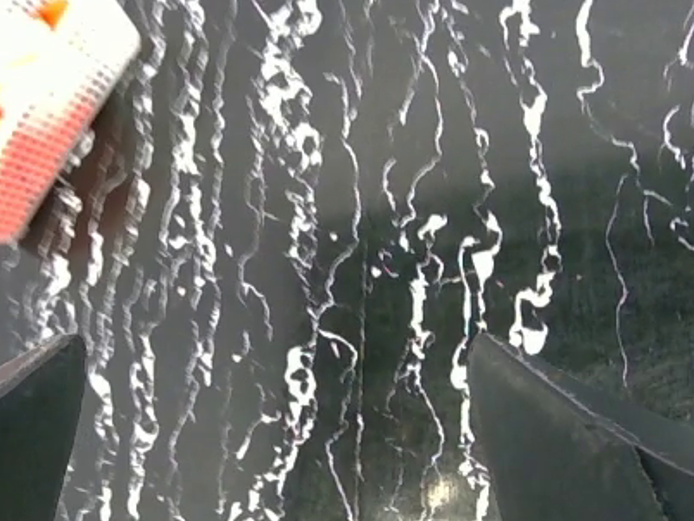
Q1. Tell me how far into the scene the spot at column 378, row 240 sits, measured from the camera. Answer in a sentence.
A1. The camera is 51.1 centimeters from the spot at column 378, row 240.

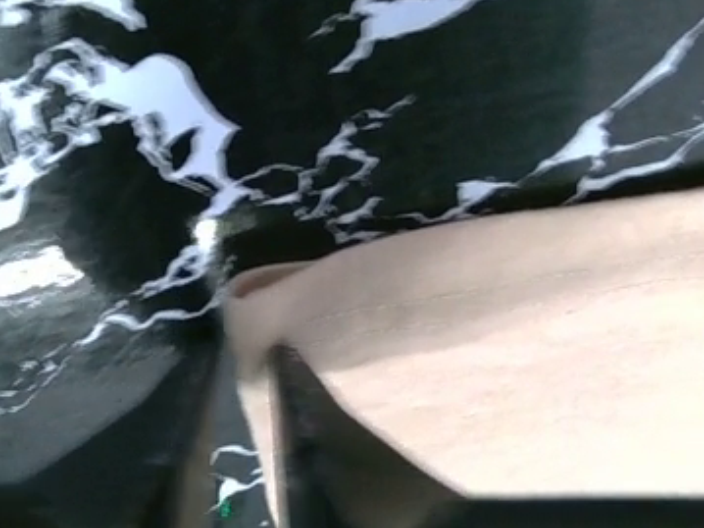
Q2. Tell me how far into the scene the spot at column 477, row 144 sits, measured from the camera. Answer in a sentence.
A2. The camera is 13.3 centimeters from the spot at column 477, row 144.

